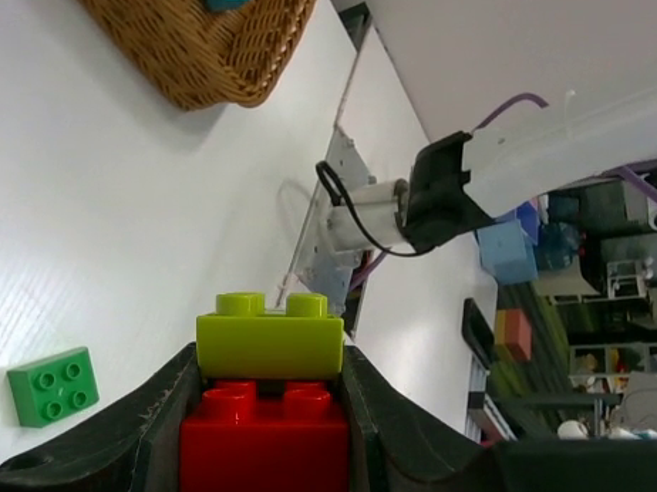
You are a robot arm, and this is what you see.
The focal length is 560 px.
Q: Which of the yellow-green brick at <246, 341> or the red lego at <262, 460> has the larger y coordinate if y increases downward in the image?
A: the red lego
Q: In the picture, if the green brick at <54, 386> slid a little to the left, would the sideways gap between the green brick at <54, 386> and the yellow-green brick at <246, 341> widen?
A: yes
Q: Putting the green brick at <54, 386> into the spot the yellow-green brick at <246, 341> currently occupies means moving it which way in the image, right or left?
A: right
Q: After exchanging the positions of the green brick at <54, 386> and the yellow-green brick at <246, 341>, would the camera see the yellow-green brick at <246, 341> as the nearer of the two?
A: no
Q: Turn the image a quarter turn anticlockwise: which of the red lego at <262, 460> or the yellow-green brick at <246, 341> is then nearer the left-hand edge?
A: the yellow-green brick
